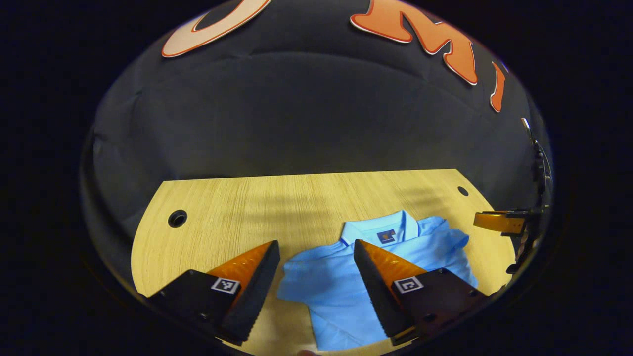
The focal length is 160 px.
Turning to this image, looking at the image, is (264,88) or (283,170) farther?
(283,170)

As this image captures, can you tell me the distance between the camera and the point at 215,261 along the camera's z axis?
0.19 meters

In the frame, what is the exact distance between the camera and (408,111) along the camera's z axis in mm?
264

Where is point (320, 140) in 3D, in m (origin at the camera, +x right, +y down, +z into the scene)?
(0.008, -0.093, 0.310)

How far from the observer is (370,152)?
13.95 inches

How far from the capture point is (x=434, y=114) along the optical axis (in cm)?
26.9

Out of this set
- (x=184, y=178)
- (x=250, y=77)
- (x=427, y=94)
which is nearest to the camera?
(x=250, y=77)

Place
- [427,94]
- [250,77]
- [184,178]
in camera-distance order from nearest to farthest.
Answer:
[250,77] → [427,94] → [184,178]

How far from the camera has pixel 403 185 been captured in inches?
15.46

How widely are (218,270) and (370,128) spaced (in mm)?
344

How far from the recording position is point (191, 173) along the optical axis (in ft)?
1.04

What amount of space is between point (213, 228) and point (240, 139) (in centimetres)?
20.2

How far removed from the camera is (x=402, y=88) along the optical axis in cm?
21.8

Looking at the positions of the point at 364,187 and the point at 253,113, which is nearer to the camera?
the point at 253,113

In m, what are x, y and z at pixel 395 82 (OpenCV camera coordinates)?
(0.148, -0.209, 0.210)

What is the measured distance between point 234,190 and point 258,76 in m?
0.27

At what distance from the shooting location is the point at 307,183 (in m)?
0.37

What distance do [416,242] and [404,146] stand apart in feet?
0.85

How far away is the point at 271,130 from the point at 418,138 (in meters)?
0.35

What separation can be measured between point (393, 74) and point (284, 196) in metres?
0.35

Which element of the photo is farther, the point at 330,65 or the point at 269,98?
the point at 269,98

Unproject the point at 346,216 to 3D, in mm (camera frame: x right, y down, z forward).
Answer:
(60, 78, 299)

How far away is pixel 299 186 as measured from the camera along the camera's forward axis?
14.07 inches
